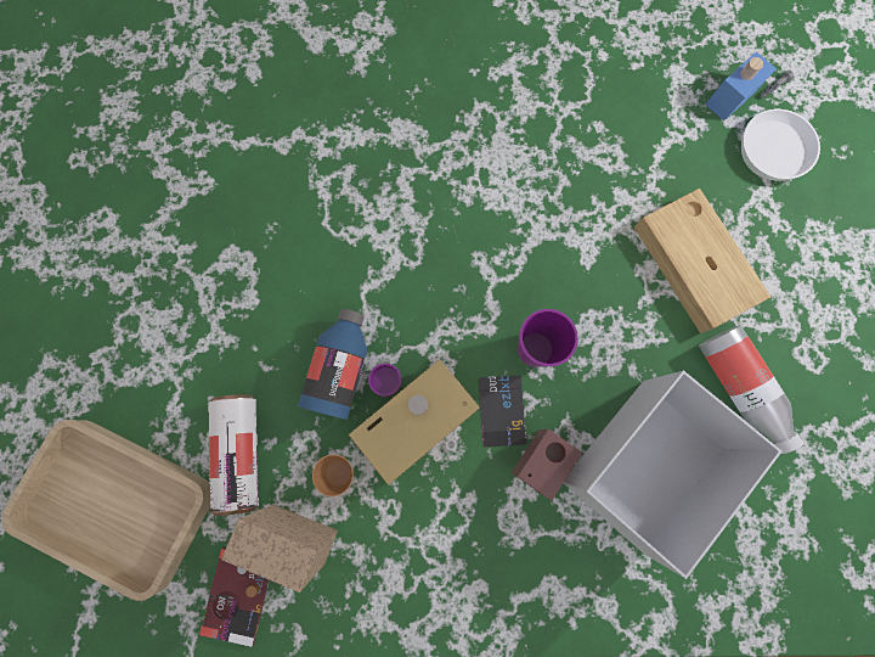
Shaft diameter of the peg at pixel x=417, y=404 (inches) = 0.9 in
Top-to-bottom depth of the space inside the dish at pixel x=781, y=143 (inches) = 0.6 in
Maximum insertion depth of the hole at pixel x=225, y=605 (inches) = 0.3 in
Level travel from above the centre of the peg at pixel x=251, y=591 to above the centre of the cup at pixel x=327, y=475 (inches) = 6.2 in
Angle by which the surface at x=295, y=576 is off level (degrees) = 0 degrees
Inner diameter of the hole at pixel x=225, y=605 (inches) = 1.2 in
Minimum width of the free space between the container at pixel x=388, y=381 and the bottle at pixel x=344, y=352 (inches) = 0.4 in
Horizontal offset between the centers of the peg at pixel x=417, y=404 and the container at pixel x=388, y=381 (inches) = 2.1 in
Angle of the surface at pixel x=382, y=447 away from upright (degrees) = 90 degrees
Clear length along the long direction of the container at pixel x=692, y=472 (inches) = 6.3 in
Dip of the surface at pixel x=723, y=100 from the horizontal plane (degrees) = 90 degrees
